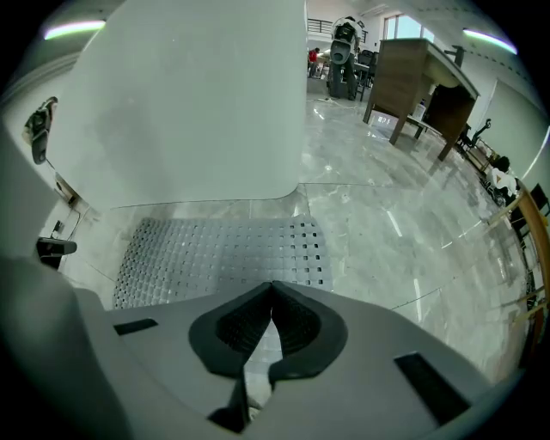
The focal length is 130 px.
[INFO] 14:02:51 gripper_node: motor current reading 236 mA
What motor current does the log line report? 236 mA
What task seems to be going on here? A gripper is being held over a perforated mat on the floor, perhaps to handle it.
What's the range from the camera to the bath mat at pixel (215, 250) in inches? The camera is 12.1 inches from the bath mat at pixel (215, 250).
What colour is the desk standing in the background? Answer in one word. Brown
What is the direct line distance between the bath mat at pixel (215, 250) and pixel (375, 178) in inches? I get 24.3 inches.
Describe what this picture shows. A wide-angle view past a gripper's dark fingers shows a grey mat with holes on a shiny tiled floor, next to a large white panel, with a wooden desk and a person in the background.
